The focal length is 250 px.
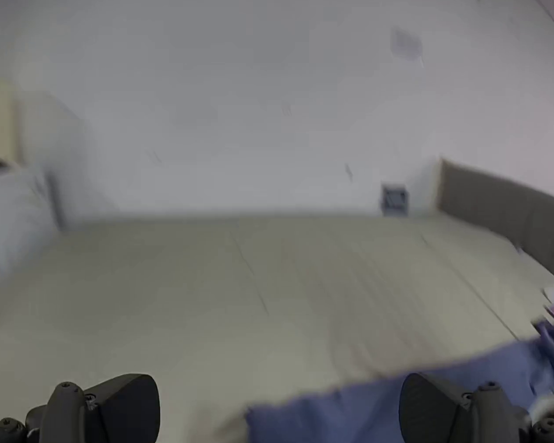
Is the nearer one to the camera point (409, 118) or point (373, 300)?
point (373, 300)

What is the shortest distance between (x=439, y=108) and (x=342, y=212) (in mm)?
920

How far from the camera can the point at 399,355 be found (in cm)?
34.9

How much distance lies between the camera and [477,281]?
569 millimetres

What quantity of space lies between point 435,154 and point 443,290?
112.1cm

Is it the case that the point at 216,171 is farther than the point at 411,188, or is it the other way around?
the point at 411,188

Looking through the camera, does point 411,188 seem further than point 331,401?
Yes

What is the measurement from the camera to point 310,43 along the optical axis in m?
1.065

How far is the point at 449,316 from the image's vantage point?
443 mm

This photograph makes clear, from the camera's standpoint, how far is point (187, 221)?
3.595 ft

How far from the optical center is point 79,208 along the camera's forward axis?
1.124m

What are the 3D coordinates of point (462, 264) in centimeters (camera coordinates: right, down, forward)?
(61.7, 11.9, 67.2)

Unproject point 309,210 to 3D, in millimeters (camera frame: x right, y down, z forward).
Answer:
(174, -60, 1319)

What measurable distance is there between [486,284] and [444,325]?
30.7 cm

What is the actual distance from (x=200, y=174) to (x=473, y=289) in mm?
1204

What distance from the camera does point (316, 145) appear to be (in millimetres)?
1227

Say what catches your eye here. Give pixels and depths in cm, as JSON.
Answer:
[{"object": "shirt", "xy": [383, 436], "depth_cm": 21.4}]

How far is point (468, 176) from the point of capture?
3.487 ft
